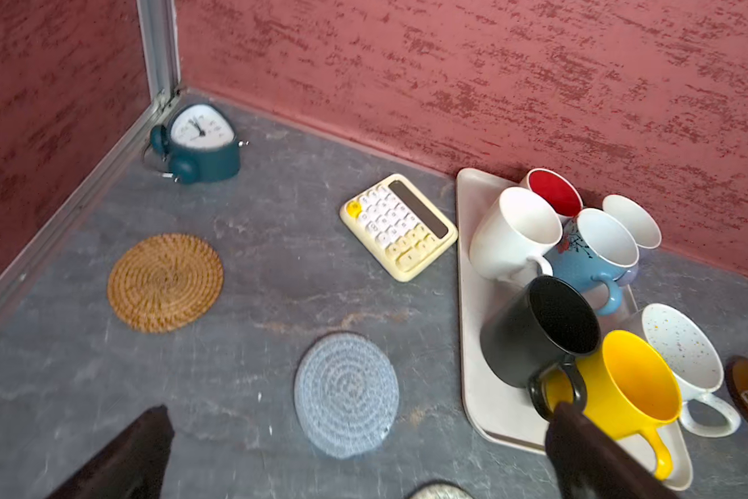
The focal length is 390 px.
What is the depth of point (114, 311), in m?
0.371
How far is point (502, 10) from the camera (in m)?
0.470
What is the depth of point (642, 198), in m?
0.630
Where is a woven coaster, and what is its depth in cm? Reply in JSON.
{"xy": [167, 274], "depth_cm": 40.4}
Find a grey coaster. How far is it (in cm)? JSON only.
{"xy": [345, 381], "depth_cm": 38.5}
